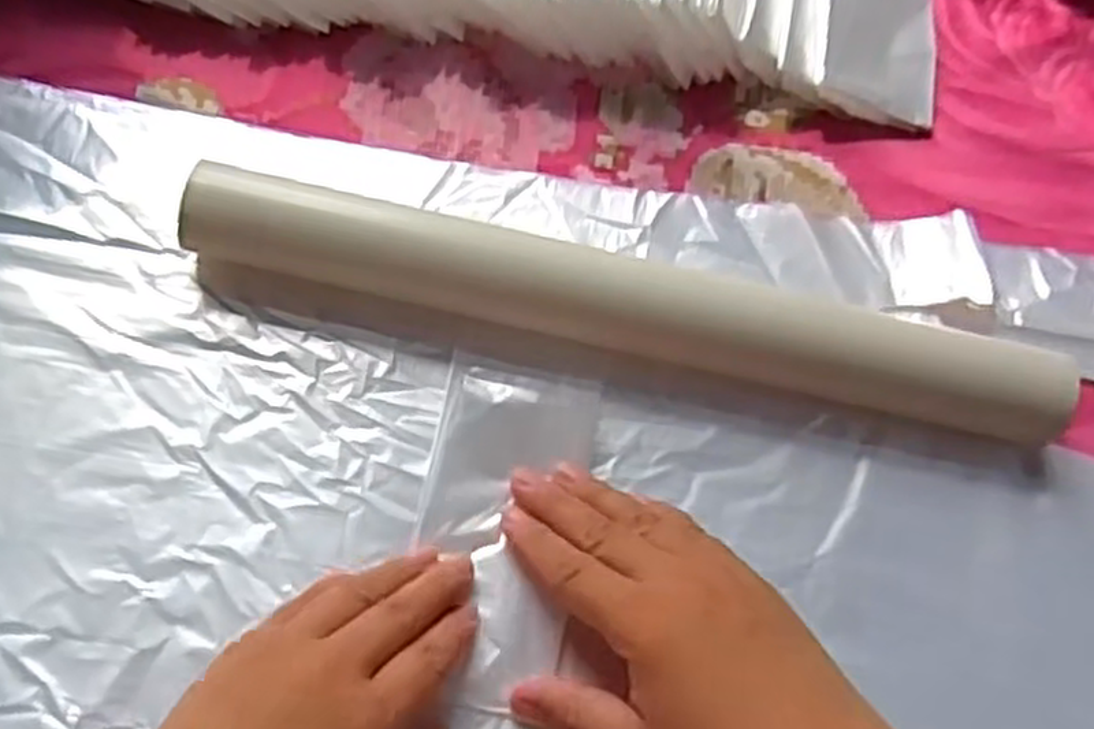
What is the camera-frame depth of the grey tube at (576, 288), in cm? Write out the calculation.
Edge pixels: (181, 206), (1074, 408)
Real span across the line of sight ≈ 37.9 cm
Apparent span = √((1074 - 181)² + (408 - 206)²) = 916 px
Focal length ≈ 1000 px
Depth = focal length × real span / apparent span = 1000 × 37.9 / 916 = 41.4 cm
